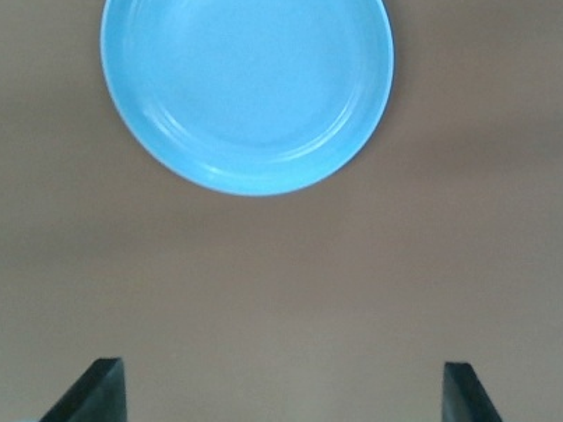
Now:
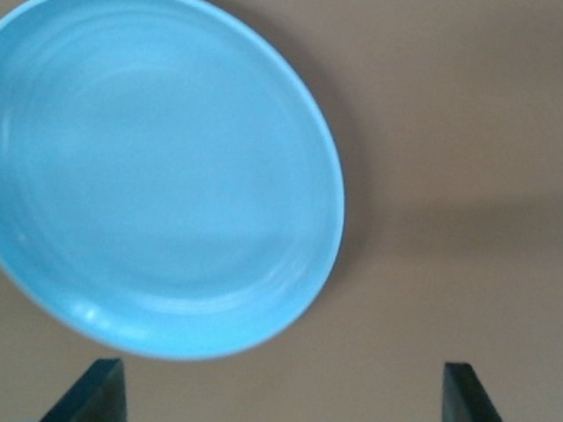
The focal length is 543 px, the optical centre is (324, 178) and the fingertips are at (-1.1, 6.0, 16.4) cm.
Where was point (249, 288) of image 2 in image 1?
[317, 139]
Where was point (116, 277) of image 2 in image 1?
[219, 144]
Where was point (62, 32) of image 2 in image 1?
out of view
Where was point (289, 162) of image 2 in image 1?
[348, 36]
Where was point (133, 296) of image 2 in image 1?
[232, 156]
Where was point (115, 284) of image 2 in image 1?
[218, 149]
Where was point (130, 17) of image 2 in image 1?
out of view
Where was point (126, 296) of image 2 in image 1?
[228, 157]
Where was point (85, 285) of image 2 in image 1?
[198, 151]
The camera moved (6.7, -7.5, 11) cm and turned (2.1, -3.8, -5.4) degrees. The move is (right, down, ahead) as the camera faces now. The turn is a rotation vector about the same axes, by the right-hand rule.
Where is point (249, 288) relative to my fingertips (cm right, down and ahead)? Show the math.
In image 1: (317, 139)
Lens distortion: small
Without the rotation = (317, 139) rotated by (-2.1, 3.8, 5.4) degrees = (356, 160)
Parallax in y = 160 - 288 = -128 px
Pixels from centre = 160 - 178 = -18 px
Depth = (focal length * move down - pixels from centre * move ahead) / parallax = (543 * (-7.5) - (-18) * 11) / (-128) = (-4072.5 - (-198)) / (-128) = -3874.5 / (-128) = 30.3 cm
Right of the camera = (x - centre x) * depth / focal length = (249 - 324) * 30.3 / 543 = -4.2 cm
Down from the camera = (y - centre y) * depth / focal length = (288 - 178) * 30.3 / 543 = 6.1 cm
Offset = (right, down, depth) - fingertips = (-4.2, 6.1, 30.3) - (-1.1, 6.0, 16.4) = (-3.1, 0.1, 13.9) cm
Would the fingertips close on that exact spot? no
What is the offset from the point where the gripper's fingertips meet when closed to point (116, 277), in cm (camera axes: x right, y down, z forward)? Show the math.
In image 1: (219, 144)
Lens distortion: small
Without the rotation = (219, 144) rotated by (-2.1, 3.8, 5.4) degrees = (259, 156)
Parallax in x = 259 - 116 = 143 px
Pixels from centre = 259 - 324 = -65 px
Depth = (focal length * move right - pixels from centre * move ahead) / parallax = (543 * 6.7 - (-65) * 11) / 143 = (3638.1 - (-715)) / 143 = 4353.1 / 143 = 30.4 cm
Right of the camera = (x - centre x) * depth / focal length = (116 - 324) * 30.4 / 543 = -11.6 cm
Down from the camera = (y - centre y) * depth / focal length = (277 - 178) * 30.4 / 543 = 5.5 cm
Offset = (right, down, depth) - fingertips = (-11.6, 5.5, 30.4) - (-1.1, 6.0, 16.4) = (-10.5, -0.5, 14.0) cm
Would the fingertips close on that exact spot? no
